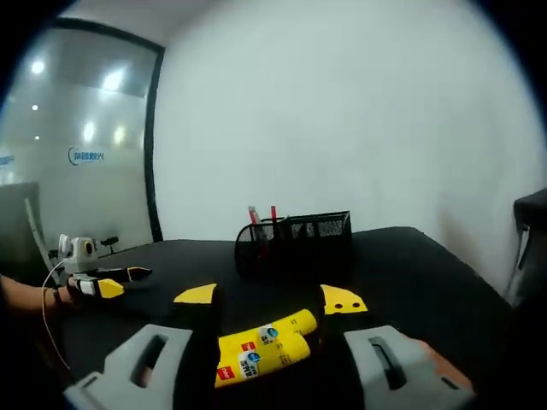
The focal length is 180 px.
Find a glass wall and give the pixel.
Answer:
(77, 154)

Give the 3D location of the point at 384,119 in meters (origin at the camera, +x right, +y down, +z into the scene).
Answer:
(0.368, -0.279, 0.463)

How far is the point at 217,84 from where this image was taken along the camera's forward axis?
697 mm

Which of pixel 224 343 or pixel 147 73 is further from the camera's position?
pixel 147 73

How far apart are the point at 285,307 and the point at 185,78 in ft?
3.822

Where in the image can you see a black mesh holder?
[295,235]

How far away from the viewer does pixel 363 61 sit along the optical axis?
17.56 inches

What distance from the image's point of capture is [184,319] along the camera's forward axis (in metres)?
0.061

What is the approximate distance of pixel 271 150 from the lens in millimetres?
632

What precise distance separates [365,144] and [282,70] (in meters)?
0.432

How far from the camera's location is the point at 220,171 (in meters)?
0.728

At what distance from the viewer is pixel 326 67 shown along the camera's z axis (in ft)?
1.672

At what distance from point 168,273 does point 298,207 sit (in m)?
0.455

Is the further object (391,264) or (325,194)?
(325,194)

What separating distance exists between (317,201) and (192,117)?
0.713m

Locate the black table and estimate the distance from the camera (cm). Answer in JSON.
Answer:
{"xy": [410, 265], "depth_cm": 23.7}

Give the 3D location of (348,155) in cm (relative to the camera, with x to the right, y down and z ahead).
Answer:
(24.6, -15.6, 53.2)

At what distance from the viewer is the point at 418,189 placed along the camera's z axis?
17.45 inches

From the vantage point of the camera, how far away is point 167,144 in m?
0.863

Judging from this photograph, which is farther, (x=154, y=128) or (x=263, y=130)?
(x=154, y=128)
